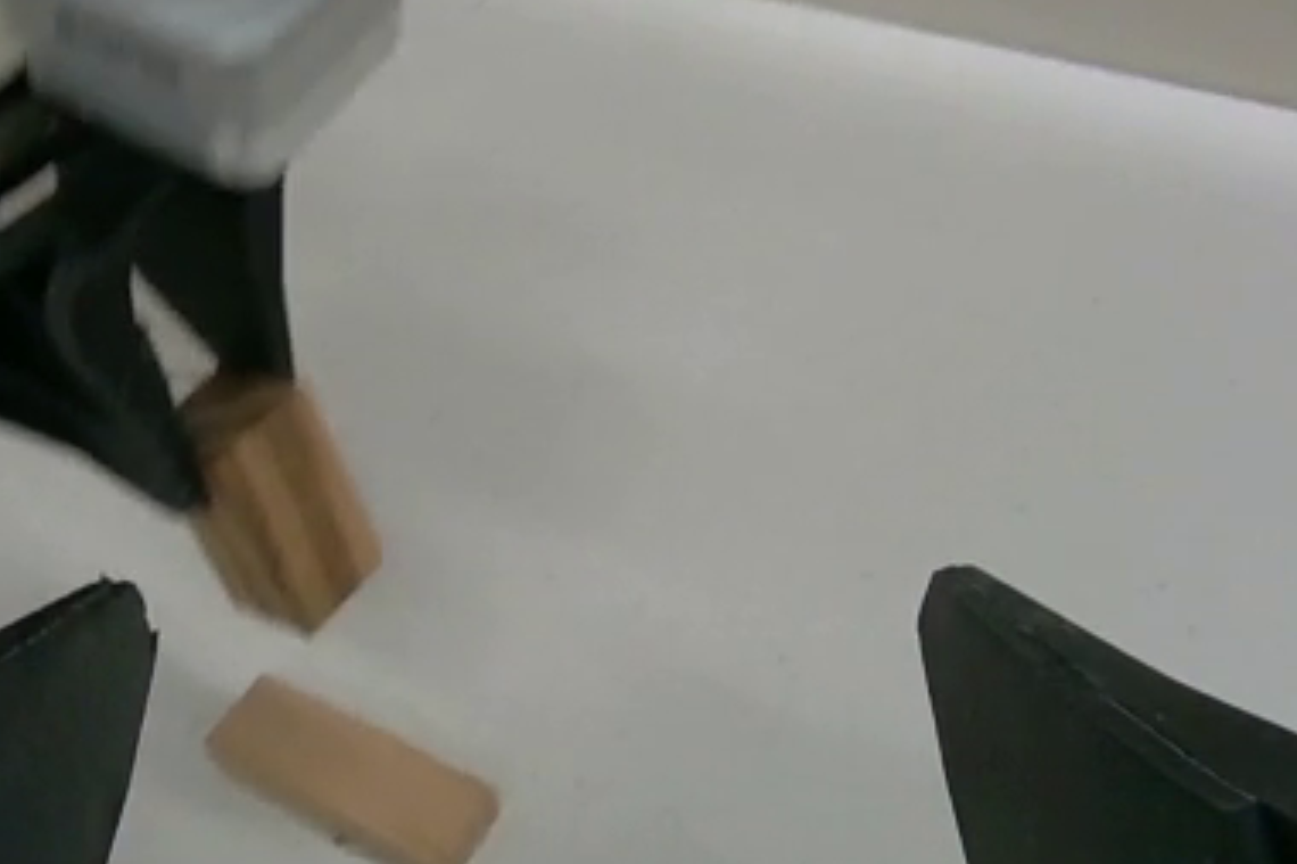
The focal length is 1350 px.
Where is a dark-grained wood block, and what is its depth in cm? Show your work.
Pixel: (288, 537)
Endpoints: (210, 377), (329, 615)
Apparent size = √((329 − 210)² + (615 − 377)²) = 266 px
True size ≈ 6.5 cm
Depth = focal length × true size / apparent size = 1350 × 6.5 / 266 = 33.0 cm
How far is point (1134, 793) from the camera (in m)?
0.092
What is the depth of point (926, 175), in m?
0.591
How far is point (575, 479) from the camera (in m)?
0.492
